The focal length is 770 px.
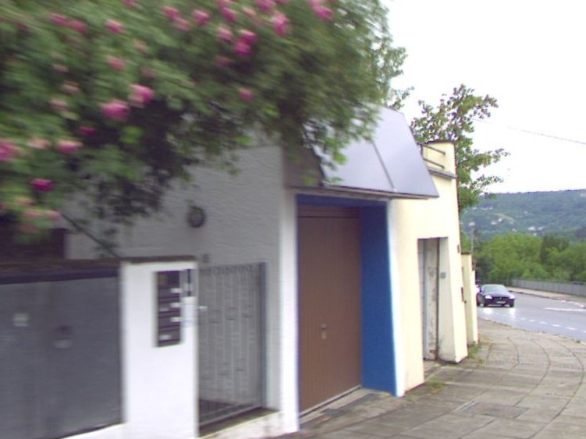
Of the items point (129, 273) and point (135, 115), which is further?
point (129, 273)

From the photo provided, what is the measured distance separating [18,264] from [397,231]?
20.6 feet

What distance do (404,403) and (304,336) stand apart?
175 centimetres

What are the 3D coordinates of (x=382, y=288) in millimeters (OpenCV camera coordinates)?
(1086, 850, 10080)

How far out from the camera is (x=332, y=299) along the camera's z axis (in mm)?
9189

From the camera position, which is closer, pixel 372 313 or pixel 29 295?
pixel 29 295

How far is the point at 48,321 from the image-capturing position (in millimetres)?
5030

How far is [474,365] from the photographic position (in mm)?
13278

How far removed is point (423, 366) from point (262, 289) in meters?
6.12

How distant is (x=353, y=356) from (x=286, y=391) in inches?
99.9

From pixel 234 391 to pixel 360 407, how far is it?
1.82 meters

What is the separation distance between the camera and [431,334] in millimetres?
13803

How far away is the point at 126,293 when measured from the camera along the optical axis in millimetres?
5651

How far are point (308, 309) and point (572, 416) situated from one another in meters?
3.09

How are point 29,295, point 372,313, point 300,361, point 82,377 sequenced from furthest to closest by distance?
point 372,313 > point 300,361 > point 82,377 > point 29,295

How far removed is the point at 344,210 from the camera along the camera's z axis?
9624mm

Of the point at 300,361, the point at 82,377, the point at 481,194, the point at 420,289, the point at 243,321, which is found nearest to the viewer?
the point at 82,377

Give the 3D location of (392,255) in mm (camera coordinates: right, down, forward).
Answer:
(1200, 442, 10055)

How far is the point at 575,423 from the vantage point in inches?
344

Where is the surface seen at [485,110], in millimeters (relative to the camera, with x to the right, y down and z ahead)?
(4593, -2538, 20632)

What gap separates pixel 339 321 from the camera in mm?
9354

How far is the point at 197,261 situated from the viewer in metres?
6.37

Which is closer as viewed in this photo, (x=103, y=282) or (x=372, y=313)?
(x=103, y=282)
